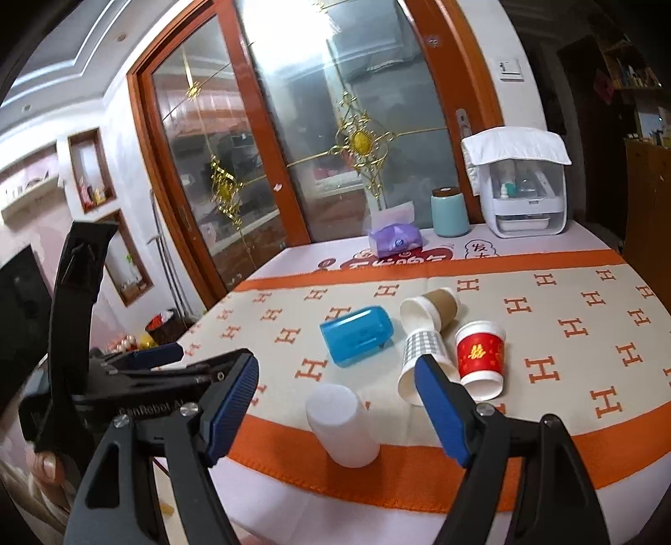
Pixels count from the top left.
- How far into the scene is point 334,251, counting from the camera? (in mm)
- Estimated at 843 millimetres.
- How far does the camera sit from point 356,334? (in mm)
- Its depth is about 368 millimetres.
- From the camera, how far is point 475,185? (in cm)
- Point 475,185 sits about 65.8 centimetres away.
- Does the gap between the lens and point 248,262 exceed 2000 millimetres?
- No
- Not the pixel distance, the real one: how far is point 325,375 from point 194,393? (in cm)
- About 27.4 centimetres, straight-line.
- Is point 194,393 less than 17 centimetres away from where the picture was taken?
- Yes
